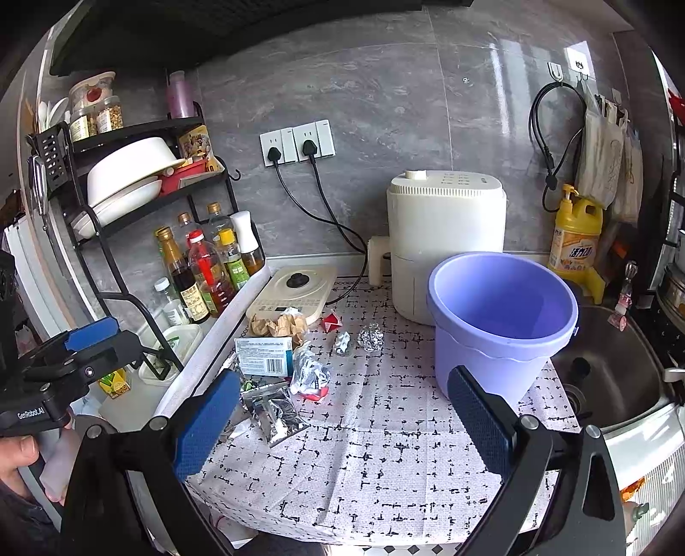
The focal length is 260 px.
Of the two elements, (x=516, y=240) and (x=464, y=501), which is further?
(x=516, y=240)

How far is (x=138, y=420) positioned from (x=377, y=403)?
0.454m

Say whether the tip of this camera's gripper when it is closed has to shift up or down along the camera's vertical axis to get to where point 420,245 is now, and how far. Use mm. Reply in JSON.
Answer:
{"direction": "up", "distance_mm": 110}

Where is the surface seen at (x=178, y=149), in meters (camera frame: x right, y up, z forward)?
(-0.463, 0.405, 0.554)

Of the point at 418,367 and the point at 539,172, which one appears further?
the point at 539,172

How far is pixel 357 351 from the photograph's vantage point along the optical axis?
449 millimetres

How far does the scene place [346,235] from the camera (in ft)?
2.105

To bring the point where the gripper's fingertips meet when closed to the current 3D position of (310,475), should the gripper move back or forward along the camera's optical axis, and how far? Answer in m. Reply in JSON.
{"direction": "forward", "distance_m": 0.144}

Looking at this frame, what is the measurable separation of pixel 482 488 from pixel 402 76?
71.3cm

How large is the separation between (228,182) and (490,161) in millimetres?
638

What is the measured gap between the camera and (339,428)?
32.6cm

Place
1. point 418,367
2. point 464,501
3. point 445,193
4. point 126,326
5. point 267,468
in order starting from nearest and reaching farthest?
1. point 464,501
2. point 267,468
3. point 445,193
4. point 418,367
5. point 126,326

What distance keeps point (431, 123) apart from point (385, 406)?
1.800 ft

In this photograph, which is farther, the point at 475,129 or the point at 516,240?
the point at 516,240

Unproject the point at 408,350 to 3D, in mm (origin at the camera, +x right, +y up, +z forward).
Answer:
(112, -98, 433)

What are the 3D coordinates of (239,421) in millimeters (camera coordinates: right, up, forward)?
(-160, -200, 352)

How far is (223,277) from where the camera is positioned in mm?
578

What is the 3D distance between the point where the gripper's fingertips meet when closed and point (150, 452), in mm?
98

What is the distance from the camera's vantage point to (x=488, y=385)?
25.2cm

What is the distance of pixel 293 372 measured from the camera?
0.370 meters

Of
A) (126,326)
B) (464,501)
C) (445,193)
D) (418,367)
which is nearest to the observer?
(464,501)

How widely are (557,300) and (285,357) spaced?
40.6 centimetres

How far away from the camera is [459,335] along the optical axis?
0.234 meters

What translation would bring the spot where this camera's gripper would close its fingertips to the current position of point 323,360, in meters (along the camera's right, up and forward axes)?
(-0.034, -0.080, 0.316)

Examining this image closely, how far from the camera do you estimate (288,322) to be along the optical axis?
438 mm

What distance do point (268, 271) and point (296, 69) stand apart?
535 millimetres

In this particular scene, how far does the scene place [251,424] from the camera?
0.345 meters
